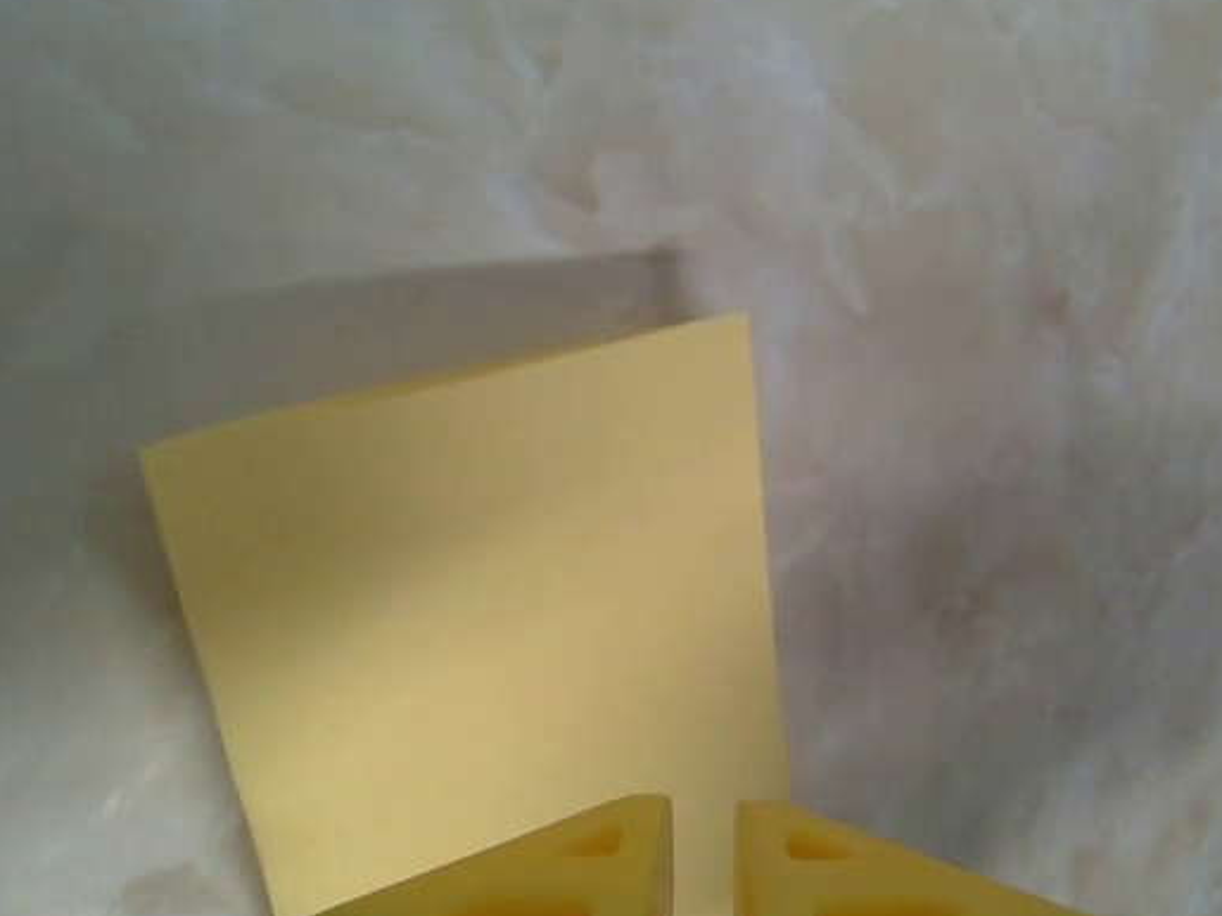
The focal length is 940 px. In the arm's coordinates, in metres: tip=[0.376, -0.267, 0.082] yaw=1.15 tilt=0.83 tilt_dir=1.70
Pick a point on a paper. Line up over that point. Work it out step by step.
Paper: pixel (480, 603)
Going straight down, the gripper lands at: (435, 717)
Gap right in the image ≈ 0.007 m
Gap up in the image ≈ 0.016 m
Image right, in the arm's axes = (cos(yaw), sin(yaw)) = (cos(1.15), sin(1.15)) = (0.408, 0.913)
Image up, in the arm's axes = (-sin(yaw), cos(yaw)) = (-0.913, 0.408)
Move = gap right · image right + gap up · image up = 0.007 · (0.408, 0.913) + 0.016 · (-0.913, 0.408) = (-0.012, 0.013) m
New position = tip + move = (0.376, -0.267) + (-0.012, 0.013) = (0.364, -0.254) m
Length of the move = √((-0.012)² + 0.013²) = 0.018 m
Lined up already (within 0.02 m)? 0.018 < 0.02, so yes
